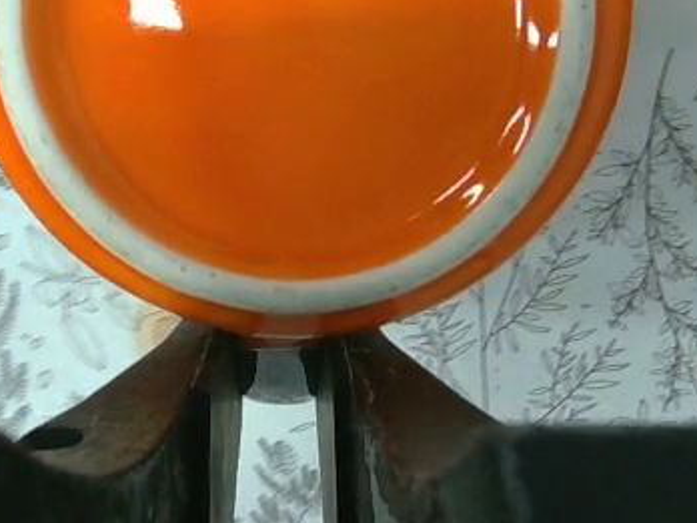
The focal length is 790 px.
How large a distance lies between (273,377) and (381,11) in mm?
68

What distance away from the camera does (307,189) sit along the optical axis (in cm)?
9.4

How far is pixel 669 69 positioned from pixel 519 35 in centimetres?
12.7

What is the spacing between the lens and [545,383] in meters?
0.238

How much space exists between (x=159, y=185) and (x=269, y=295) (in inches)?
0.75

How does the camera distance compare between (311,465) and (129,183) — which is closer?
(129,183)

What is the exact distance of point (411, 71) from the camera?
0.296 feet

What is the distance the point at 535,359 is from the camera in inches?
9.24

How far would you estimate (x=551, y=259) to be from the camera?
0.221m

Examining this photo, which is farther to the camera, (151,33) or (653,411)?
(653,411)

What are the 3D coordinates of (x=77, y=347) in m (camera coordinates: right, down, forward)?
(-0.084, 0.027, 0.240)

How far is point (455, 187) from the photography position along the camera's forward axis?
95 mm

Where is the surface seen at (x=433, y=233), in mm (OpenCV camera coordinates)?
(10, -4, 96)

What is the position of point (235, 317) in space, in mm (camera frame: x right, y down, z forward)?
(-14, 7, 100)

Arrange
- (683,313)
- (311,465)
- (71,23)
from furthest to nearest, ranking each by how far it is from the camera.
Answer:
(311,465), (683,313), (71,23)

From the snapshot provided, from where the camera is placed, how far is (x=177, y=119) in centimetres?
9.0

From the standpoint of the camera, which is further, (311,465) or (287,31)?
(311,465)

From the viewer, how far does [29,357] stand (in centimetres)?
24.2

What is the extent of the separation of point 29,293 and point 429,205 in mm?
175

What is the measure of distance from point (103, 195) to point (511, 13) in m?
0.052

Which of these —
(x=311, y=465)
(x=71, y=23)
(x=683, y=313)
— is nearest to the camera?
(x=71, y=23)

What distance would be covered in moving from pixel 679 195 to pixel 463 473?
0.640ft

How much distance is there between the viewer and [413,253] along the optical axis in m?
0.096
